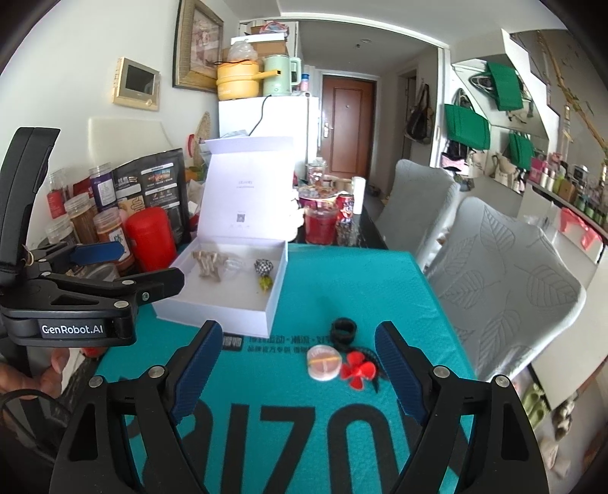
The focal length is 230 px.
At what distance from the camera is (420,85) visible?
166.5cm

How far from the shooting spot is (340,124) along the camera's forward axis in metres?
3.43

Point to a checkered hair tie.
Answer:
[263,266]

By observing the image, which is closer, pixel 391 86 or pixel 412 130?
pixel 412 130

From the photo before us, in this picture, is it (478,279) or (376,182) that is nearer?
(478,279)

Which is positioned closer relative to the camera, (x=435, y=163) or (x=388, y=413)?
(x=388, y=413)

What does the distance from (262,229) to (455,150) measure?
6.175ft

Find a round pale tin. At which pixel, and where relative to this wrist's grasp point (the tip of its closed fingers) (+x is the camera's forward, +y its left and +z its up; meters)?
[324,362], offset (0.177, -0.035, -0.109)

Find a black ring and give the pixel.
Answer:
(344,331)

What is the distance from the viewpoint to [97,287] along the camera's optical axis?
0.270 ft

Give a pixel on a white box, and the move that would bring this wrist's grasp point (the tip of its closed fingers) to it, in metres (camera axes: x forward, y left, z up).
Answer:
(228,310), offset (0.204, 0.106, -0.040)

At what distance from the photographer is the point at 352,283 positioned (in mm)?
471

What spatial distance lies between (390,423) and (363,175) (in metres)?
4.15

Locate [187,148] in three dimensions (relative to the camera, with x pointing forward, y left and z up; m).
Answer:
(0.882, 0.498, 0.498)

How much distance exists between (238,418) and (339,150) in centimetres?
408.0

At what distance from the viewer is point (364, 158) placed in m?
3.71

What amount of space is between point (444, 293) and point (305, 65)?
146.66 inches

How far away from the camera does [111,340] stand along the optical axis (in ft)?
0.23

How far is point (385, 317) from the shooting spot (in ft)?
1.28

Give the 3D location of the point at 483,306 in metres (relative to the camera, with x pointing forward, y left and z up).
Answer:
(0.403, -0.420, -0.108)

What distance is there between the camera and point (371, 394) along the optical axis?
0.892 ft
